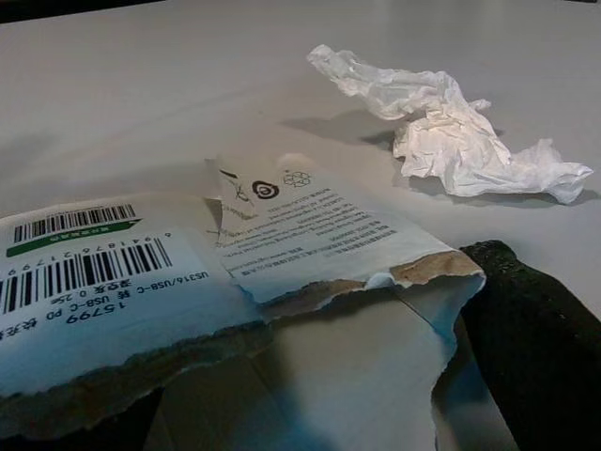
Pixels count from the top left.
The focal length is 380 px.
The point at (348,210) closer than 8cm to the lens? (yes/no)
no
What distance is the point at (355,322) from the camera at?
Somewhere near 9.2cm.
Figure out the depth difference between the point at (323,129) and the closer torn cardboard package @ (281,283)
The point at (323,129) is farther by 10.8cm.
